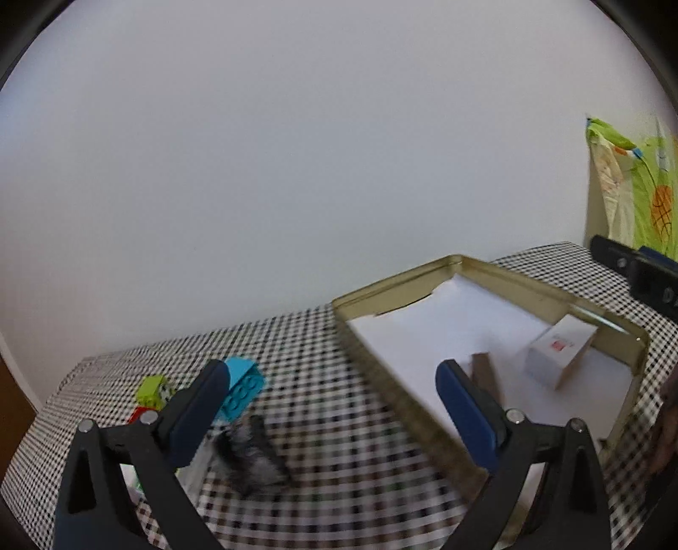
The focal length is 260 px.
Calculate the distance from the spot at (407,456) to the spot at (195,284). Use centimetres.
37.2
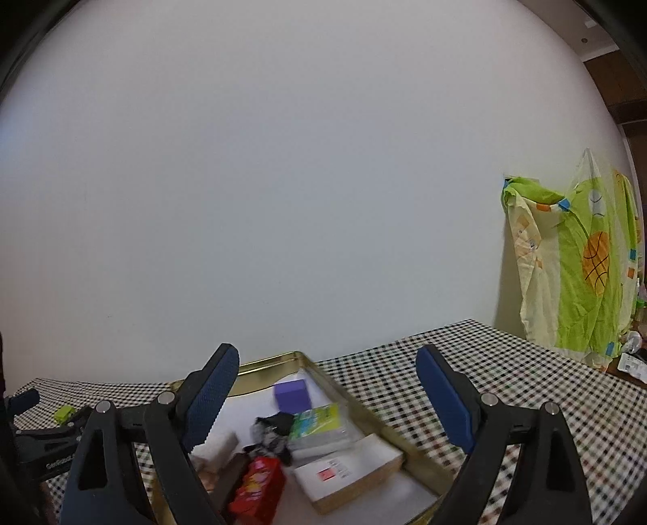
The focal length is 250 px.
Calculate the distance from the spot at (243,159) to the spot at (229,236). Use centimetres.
11.9
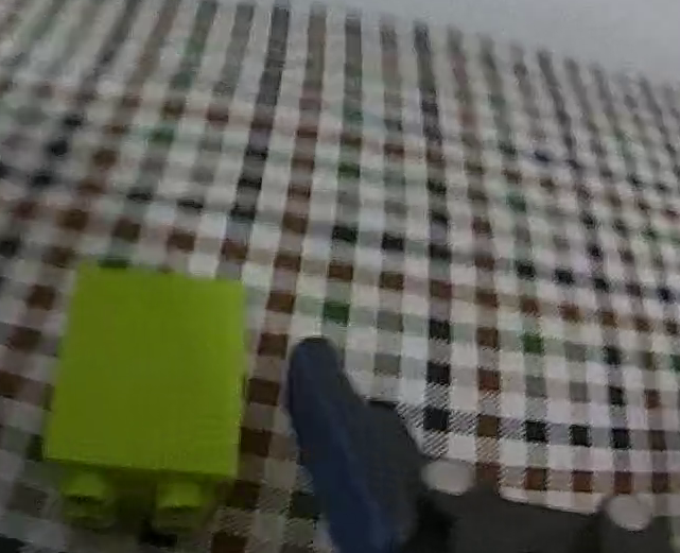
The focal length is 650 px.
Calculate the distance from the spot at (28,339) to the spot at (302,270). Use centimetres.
7.7
